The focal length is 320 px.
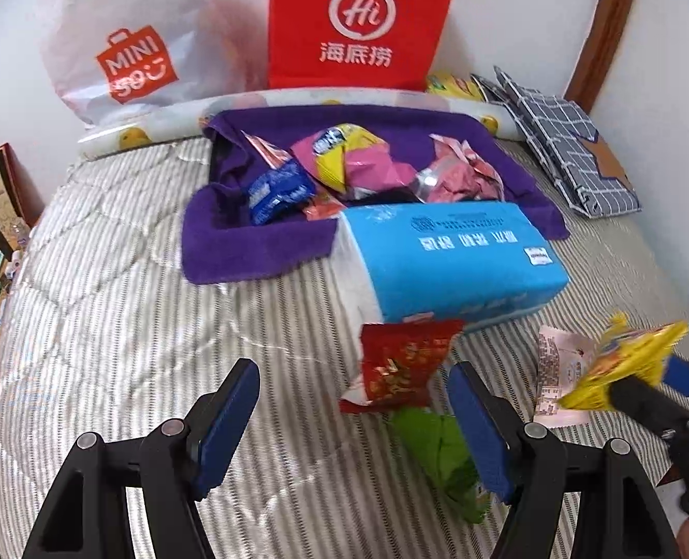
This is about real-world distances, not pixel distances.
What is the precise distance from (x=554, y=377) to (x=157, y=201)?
377mm

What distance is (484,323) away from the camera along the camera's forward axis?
0.684ft

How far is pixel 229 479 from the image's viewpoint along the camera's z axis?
14.5cm

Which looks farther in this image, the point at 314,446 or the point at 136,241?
the point at 136,241

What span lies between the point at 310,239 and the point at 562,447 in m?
0.193

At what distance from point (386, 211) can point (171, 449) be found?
0.579 ft

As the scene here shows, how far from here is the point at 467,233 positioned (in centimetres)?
19.6

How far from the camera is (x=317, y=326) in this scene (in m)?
0.213

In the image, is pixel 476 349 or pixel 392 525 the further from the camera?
pixel 476 349

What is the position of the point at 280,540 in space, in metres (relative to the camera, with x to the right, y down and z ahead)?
(-0.036, 0.142, 0.128)

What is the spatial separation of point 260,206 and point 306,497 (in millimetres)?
214

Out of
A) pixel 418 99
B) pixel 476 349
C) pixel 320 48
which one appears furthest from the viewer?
pixel 418 99

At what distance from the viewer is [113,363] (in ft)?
0.569

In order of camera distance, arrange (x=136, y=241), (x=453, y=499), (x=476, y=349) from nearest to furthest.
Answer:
(x=453, y=499) → (x=476, y=349) → (x=136, y=241)

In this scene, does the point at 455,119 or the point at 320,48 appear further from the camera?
the point at 455,119

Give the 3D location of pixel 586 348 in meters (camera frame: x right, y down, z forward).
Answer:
(0.201, 0.058, 0.205)

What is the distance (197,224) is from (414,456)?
206mm

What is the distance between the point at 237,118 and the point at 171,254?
0.600 feet

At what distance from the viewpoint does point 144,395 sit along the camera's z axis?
0.166m

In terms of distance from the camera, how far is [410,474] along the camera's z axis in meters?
0.159

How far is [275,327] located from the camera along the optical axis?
20.8 cm

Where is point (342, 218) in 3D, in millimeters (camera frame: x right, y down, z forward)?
(-1, -39, 199)

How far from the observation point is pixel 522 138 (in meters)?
0.438
